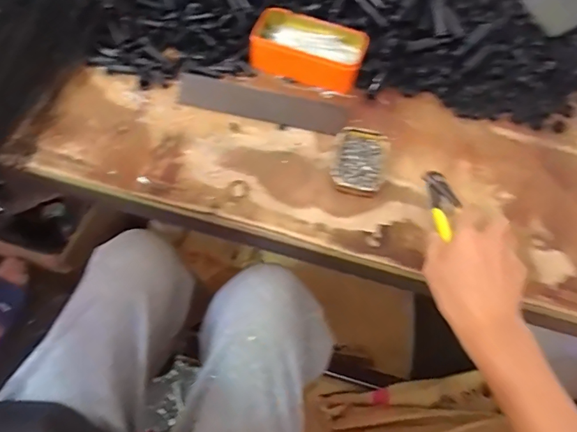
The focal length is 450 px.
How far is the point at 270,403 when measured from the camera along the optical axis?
19.28 inches

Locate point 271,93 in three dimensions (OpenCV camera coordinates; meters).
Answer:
(-0.023, -0.164, 0.603)

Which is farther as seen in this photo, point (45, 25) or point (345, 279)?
point (345, 279)

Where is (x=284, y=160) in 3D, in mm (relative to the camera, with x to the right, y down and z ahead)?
(-4, -69, 555)

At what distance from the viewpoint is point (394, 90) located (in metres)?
0.62

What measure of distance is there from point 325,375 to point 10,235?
2.587 ft

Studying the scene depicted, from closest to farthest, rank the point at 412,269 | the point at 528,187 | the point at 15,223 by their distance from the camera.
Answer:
the point at 412,269 < the point at 528,187 < the point at 15,223

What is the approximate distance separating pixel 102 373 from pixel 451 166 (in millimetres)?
481

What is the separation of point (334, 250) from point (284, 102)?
0.22m

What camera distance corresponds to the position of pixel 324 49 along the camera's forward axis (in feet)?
2.02

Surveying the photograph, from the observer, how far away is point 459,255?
1.359ft

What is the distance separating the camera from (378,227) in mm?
516

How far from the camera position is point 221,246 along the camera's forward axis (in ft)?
4.10

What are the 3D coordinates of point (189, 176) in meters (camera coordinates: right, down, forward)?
(-0.115, -0.047, 0.527)

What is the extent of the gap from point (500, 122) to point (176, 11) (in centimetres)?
47.7

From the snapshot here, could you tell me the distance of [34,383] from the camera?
49.8cm

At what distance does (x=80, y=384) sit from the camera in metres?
0.49

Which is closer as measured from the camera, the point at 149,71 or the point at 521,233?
the point at 521,233

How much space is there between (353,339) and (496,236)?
2.465ft

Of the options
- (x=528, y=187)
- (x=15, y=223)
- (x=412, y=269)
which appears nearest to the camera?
(x=412, y=269)

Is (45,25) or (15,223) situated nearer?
(45,25)

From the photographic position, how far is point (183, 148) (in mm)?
551

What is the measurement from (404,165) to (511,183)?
0.440ft
